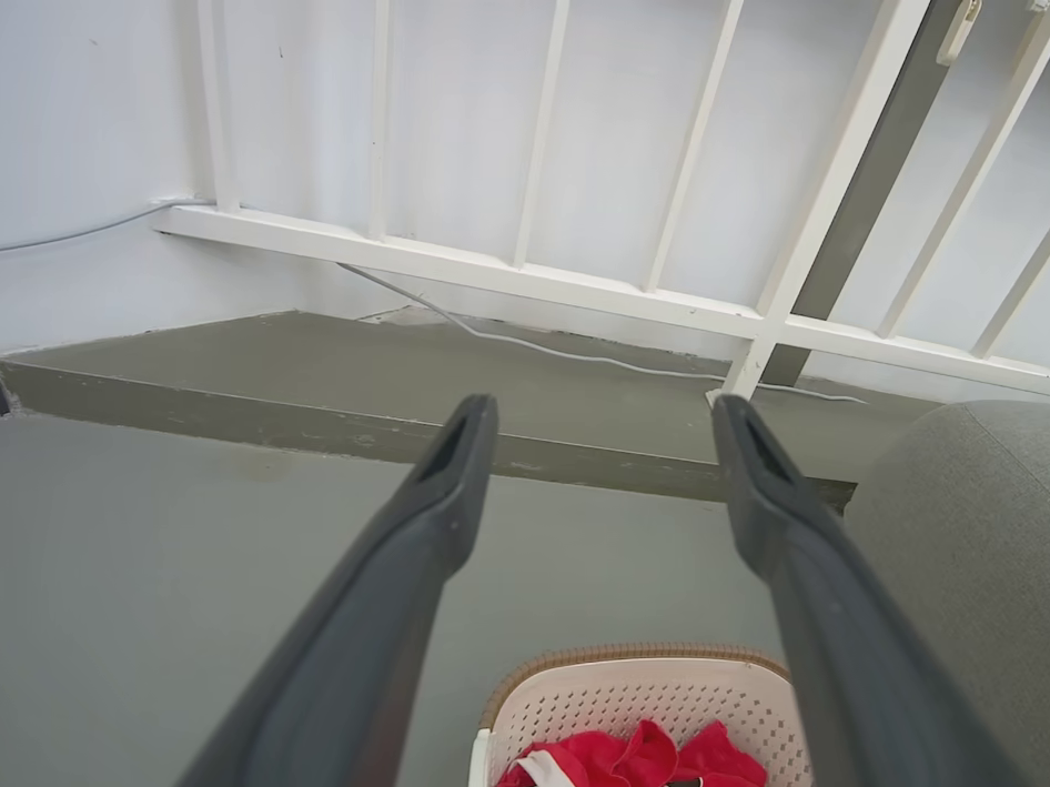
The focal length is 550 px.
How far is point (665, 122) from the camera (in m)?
0.890
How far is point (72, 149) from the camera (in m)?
0.575
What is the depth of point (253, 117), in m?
0.686
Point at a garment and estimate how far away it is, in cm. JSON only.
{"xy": [588, 767], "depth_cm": 44.8}
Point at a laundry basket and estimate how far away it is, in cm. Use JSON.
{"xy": [573, 692], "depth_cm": 45.0}
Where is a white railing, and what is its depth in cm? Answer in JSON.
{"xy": [766, 323], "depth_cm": 81.8}
